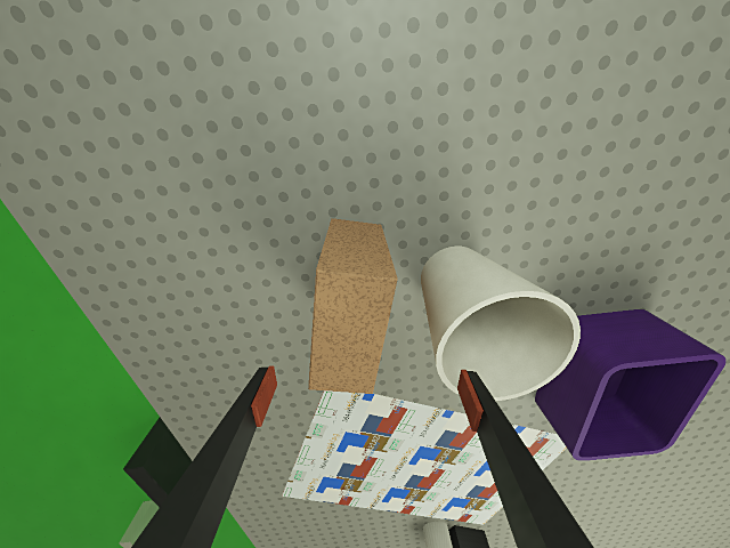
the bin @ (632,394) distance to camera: 25.7 centimetres.
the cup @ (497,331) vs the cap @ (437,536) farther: The cap.
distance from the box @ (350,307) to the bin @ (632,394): 30.9 centimetres.
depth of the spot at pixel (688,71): 15.8 centimetres.
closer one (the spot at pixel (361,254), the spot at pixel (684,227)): The spot at pixel (361,254).
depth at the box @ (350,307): 12.2 centimetres.
